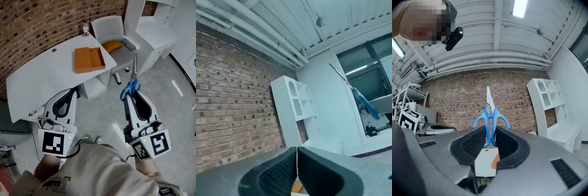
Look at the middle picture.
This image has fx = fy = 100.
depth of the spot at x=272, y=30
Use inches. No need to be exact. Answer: 51
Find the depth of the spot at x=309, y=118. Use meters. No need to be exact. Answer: 1.96
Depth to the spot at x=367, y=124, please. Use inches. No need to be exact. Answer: 86
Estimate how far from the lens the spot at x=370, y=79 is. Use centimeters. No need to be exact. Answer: 223
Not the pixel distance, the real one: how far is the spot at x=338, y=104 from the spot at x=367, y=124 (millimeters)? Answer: 960
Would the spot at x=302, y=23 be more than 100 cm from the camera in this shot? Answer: yes
